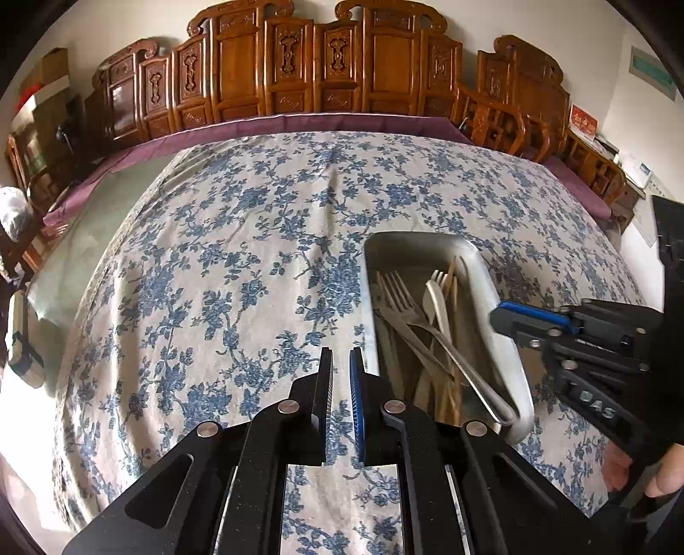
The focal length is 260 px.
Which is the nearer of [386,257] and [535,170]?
[386,257]

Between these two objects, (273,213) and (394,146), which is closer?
(273,213)

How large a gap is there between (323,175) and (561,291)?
0.421 metres

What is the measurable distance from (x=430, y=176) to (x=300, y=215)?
10.18 inches

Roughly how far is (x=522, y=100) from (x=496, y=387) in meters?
1.558

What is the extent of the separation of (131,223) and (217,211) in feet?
0.604

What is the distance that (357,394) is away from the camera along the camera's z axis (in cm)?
8.8

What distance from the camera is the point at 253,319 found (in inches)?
9.83

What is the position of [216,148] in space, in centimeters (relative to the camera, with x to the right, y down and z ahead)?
(-28.8, -32.6, 48.9)

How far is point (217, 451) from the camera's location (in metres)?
0.057

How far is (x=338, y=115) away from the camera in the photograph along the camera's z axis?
3.062ft

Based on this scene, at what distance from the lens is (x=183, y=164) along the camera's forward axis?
45.2 centimetres

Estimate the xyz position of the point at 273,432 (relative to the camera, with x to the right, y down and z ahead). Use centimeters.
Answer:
(-2.0, 4.1, 6.6)

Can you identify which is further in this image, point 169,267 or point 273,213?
point 273,213

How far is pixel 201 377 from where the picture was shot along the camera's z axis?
0.210m

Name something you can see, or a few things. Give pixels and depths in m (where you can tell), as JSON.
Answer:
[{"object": "metal tray", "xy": [502, 341]}, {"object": "floral tablecloth", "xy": [240, 255], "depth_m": 0.298}]

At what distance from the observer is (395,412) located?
7.4 cm

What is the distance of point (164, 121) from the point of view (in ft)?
2.941
